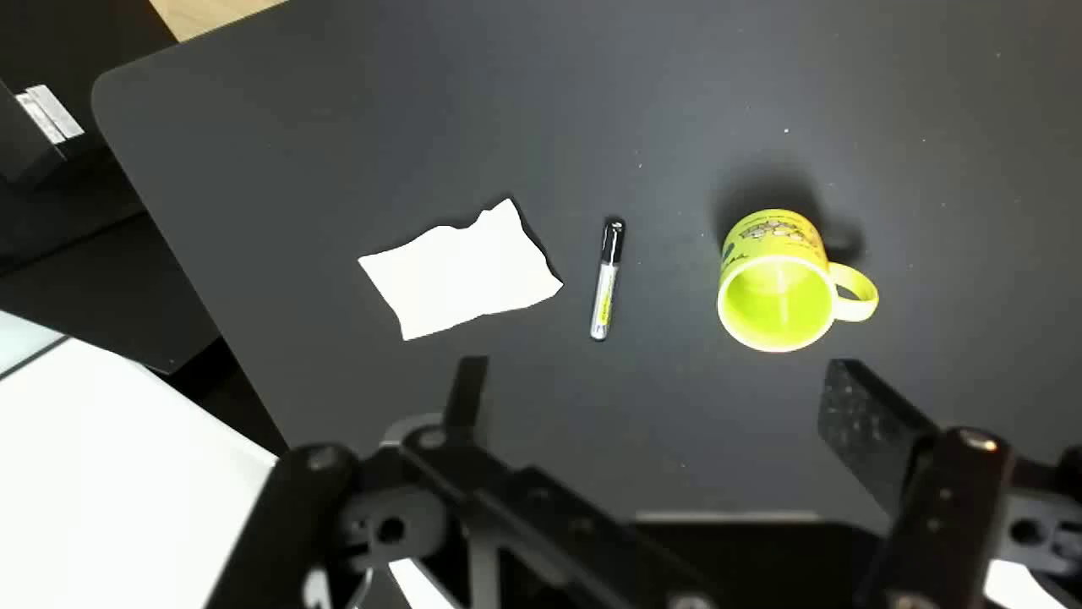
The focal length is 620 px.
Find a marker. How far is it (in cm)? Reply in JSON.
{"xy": [614, 225], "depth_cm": 57.7}
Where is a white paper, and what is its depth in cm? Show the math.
Position in the image: (467, 273)
Endpoints: (441, 225), (477, 316)
Apparent span = sqrt((477 - 441)^2 + (316 - 225)^2) = 98 px
Physical span ≈ 10.7 cm
Distance = focal length * physical span / apparent span = 620 * 10.7 / 98 = 67.7 cm
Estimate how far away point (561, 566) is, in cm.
7.9
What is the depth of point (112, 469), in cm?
103.6
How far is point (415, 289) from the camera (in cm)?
67.5
